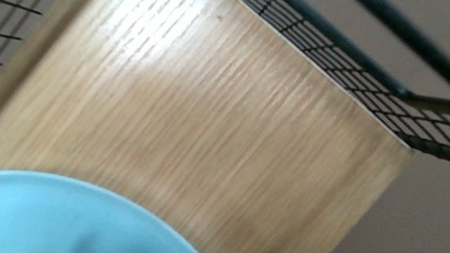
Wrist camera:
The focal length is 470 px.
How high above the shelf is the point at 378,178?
It's 0.0cm up.

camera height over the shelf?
The camera is at 18.8cm.

